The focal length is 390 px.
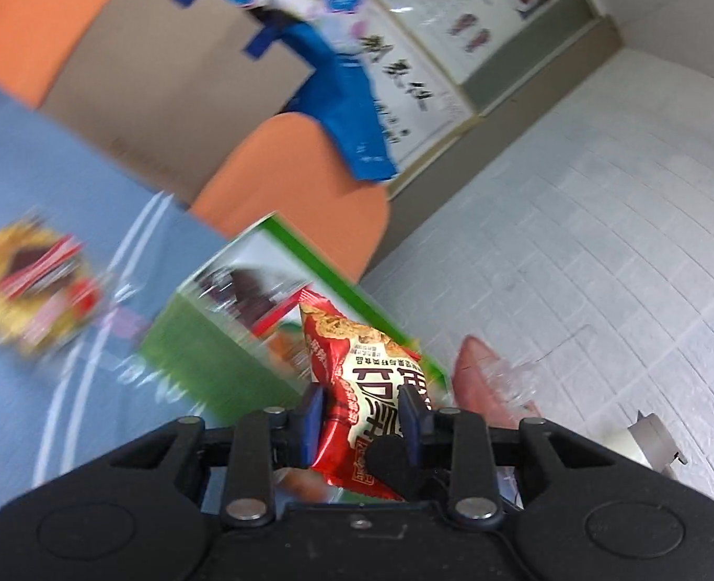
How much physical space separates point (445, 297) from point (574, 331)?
14.04 inches

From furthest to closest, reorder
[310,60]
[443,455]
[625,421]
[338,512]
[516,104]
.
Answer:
[516,104] > [310,60] > [625,421] > [443,455] > [338,512]

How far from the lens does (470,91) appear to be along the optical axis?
92.6 centimetres

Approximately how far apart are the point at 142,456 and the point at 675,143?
1049 millimetres

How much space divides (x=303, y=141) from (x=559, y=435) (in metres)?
0.646

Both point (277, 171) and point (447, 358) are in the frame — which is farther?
point (447, 358)

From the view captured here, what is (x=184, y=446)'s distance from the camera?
0.076 meters

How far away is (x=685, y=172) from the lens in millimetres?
596

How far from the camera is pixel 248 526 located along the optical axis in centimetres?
5.4

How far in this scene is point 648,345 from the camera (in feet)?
1.786

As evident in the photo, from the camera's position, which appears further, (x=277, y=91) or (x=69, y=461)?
(x=277, y=91)

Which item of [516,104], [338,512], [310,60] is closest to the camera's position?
[338,512]

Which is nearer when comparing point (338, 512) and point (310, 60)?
point (338, 512)

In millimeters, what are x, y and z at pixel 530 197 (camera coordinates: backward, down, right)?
(-899, -240, 440)

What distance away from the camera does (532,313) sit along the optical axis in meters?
0.757

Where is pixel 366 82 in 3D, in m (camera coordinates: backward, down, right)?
(-0.827, -0.491, 0.020)

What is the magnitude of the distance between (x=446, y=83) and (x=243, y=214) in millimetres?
649

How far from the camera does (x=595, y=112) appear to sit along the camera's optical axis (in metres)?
0.850

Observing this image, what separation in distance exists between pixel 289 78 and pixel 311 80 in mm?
42

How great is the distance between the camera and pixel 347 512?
2.38 inches

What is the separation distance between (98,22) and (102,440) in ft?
2.227

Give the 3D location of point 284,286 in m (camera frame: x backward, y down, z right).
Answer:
(-0.306, -0.004, -0.058)

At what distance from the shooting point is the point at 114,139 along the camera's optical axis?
1.866 feet
